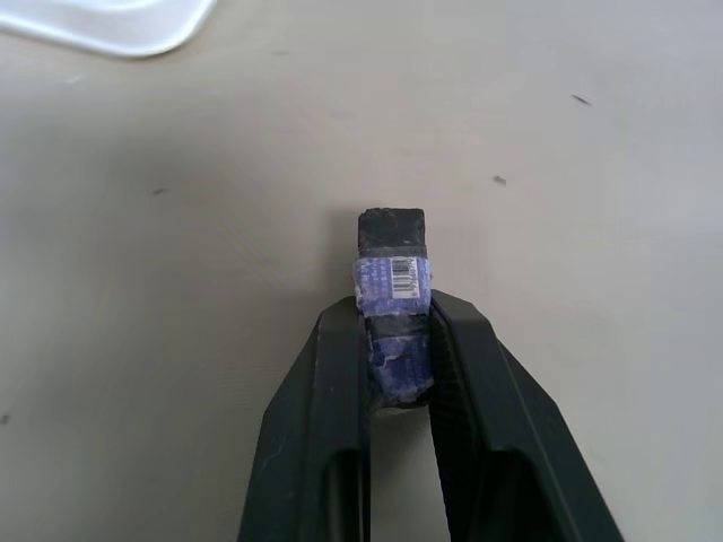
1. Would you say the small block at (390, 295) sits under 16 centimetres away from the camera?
yes
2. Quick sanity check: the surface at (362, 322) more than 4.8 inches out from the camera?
no
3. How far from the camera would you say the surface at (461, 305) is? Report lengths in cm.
8.5 centimetres
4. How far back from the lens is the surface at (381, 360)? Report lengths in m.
0.083 metres
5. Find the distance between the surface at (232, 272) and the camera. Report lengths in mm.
107 millimetres
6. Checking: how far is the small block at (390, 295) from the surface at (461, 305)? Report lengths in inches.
0.5 inches
